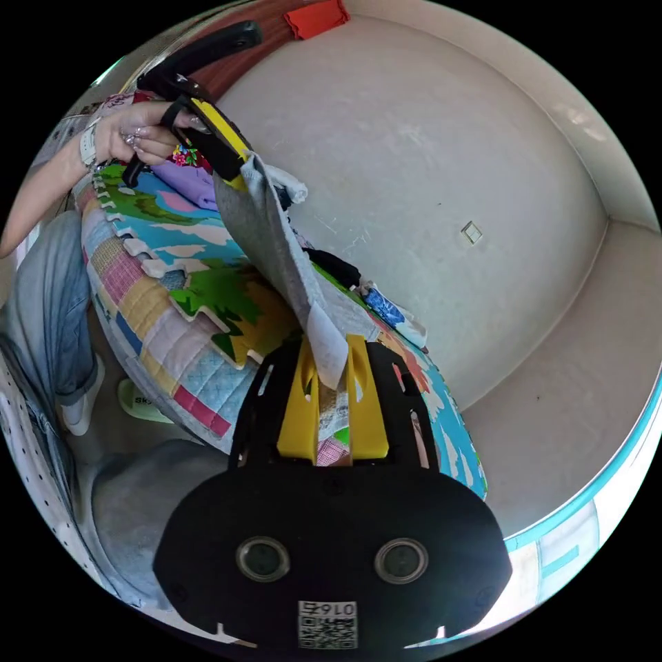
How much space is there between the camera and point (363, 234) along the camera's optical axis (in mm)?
1179

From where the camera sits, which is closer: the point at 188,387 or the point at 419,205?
the point at 188,387

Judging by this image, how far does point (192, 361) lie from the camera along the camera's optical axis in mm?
210

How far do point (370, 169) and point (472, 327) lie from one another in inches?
54.57

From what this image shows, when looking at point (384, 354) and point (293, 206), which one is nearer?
point (384, 354)

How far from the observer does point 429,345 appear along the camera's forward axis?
4.748 ft

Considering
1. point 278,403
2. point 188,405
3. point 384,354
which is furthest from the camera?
point 188,405

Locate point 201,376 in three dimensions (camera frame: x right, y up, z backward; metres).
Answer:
(-0.167, -0.051, -0.210)

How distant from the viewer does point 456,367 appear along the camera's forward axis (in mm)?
1491

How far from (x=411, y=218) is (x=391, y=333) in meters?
0.825

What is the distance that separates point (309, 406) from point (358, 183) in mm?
1413

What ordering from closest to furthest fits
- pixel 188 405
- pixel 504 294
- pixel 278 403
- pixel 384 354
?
pixel 278 403, pixel 384 354, pixel 188 405, pixel 504 294

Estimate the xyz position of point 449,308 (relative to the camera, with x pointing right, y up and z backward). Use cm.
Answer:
(87.2, 20.4, -128.9)

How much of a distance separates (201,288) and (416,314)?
138.1cm

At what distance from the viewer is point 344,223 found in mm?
1167

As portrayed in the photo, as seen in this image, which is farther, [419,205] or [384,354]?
[419,205]

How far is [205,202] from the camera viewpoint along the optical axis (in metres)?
0.475

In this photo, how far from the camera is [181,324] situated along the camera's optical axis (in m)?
0.219

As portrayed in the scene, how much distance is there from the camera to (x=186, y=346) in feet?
0.699

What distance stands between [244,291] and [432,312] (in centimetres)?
136.4

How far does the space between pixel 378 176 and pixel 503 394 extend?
6.855 ft

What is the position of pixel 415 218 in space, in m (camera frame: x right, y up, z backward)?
(0.544, 0.766, -1.070)

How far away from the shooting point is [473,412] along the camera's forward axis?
155.4 cm
